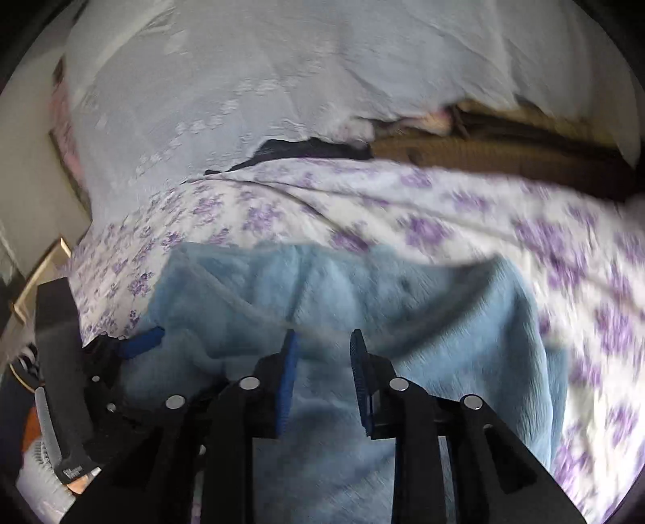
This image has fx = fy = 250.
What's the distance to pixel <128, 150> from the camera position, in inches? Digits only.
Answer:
22.6
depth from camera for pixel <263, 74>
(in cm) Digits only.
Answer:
41.2
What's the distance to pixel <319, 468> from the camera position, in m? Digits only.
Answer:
0.102
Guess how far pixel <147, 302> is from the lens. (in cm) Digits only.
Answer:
29.8
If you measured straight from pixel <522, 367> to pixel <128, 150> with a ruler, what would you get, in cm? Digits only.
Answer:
104.2
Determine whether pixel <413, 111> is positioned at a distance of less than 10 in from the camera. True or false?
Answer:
False.
